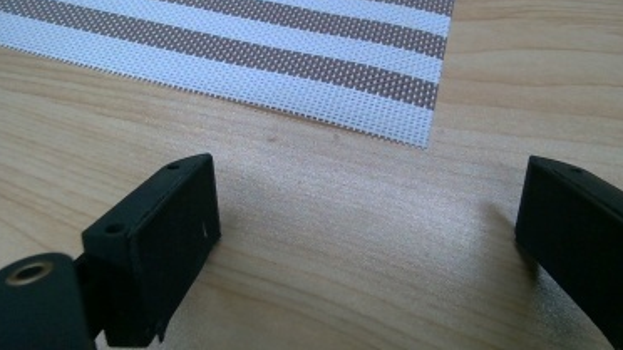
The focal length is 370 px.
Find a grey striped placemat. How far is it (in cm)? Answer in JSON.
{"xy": [298, 30], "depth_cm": 13.6}
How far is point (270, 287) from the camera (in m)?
0.094
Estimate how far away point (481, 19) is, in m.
0.141
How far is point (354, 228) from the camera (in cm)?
10.1
